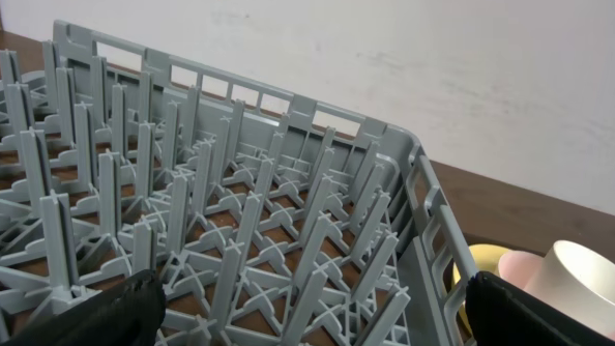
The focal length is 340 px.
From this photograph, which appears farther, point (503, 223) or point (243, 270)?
point (503, 223)

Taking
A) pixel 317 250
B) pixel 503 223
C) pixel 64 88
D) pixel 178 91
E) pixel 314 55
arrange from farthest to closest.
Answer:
pixel 314 55
pixel 503 223
pixel 178 91
pixel 64 88
pixel 317 250

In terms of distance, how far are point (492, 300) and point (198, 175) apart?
10.70 inches

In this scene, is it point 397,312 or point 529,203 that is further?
point 529,203

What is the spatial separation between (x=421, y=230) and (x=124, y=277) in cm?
26.5

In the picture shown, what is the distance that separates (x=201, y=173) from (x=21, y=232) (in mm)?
145

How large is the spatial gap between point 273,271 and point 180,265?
0.082 metres

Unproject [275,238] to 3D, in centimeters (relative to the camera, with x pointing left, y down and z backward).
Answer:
(3.3, 6.9, -35.1)

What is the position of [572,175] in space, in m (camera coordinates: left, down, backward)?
(-0.508, 0.005, -0.633)

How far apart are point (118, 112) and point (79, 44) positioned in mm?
151

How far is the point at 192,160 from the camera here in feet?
1.322

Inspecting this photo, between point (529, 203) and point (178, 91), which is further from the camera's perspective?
point (529, 203)

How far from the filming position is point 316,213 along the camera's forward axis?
31.6 centimetres

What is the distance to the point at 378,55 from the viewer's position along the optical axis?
21.58 inches

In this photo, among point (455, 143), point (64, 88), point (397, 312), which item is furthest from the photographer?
point (455, 143)

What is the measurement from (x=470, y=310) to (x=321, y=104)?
36.1 cm

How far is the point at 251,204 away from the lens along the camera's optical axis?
0.250m

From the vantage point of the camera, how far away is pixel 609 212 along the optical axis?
0.667 m

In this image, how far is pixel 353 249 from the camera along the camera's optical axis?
0.343m

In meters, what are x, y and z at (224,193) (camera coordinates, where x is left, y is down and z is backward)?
(0.093, 0.023, -0.376)

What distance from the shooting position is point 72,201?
0.313m

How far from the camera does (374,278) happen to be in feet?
0.933

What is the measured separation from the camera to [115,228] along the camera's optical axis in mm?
282
